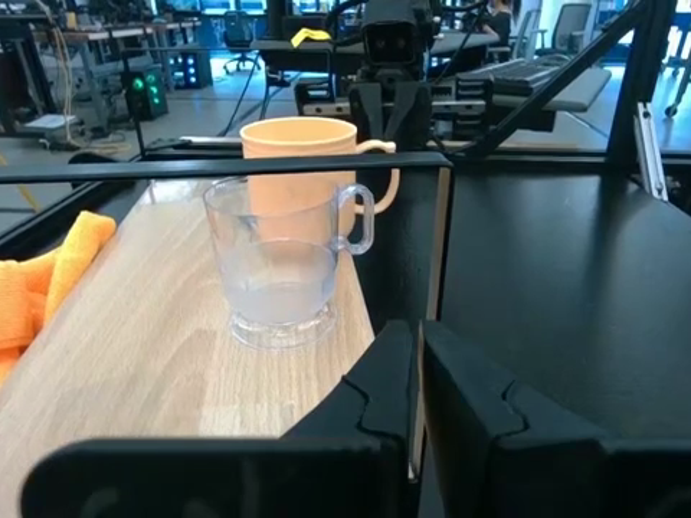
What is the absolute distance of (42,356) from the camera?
0.916 ft

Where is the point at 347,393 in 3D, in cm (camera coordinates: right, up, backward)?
(0.0, -2.0, -7.0)

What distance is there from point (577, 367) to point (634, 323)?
0.277ft

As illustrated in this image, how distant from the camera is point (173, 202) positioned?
1.626 feet

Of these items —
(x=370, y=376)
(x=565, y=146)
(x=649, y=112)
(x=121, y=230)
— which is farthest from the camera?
(x=565, y=146)

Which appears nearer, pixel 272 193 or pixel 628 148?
pixel 272 193

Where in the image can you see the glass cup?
[285, 266]

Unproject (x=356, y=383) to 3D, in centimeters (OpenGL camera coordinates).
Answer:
(0.2, -1.9, -7.3)

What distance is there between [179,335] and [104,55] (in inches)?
193.78

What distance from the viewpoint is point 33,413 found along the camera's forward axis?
240mm

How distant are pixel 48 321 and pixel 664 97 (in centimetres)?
549.0

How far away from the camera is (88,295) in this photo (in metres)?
0.334

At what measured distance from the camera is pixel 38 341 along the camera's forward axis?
0.290 metres

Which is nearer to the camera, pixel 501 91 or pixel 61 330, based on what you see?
pixel 61 330

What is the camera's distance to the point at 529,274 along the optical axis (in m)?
0.430

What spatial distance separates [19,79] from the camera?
387.8 cm

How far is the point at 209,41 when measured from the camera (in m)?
4.845

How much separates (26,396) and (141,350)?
2.29 inches
